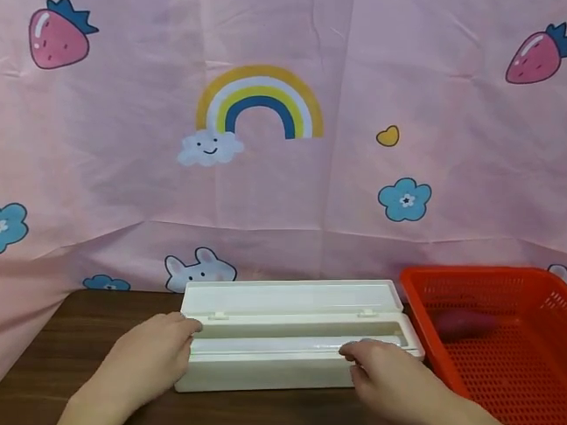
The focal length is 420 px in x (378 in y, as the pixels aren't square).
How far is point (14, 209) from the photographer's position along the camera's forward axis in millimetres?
566

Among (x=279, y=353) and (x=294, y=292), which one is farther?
(x=294, y=292)

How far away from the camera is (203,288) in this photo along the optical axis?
650mm

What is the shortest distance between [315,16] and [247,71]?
11.8cm

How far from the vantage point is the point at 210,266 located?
2.478 feet

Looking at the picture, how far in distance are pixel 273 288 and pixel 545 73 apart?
1.696 feet

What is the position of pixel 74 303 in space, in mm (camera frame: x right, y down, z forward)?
(-373, 182, 746)

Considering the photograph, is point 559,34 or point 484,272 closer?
point 559,34

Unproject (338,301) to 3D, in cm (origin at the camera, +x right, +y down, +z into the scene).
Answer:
(8.5, 15.6, 65.0)

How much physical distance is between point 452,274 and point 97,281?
63.0 centimetres

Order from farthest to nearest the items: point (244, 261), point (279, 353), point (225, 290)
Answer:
point (244, 261)
point (225, 290)
point (279, 353)

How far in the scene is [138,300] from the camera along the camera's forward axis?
2.522ft

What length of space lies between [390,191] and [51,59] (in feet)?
1.645

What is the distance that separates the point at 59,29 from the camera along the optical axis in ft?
1.755

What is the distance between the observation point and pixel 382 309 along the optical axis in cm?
62.8

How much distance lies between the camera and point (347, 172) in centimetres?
63.1

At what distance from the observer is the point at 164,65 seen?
574 millimetres

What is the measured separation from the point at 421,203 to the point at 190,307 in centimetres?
39.4

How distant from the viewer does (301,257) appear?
0.734 m

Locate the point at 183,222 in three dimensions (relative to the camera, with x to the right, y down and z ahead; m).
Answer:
(-0.170, 0.020, 0.714)

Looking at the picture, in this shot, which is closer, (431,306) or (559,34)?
(559,34)

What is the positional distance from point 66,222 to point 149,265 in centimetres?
17.2

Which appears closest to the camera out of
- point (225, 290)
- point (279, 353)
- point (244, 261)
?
point (279, 353)
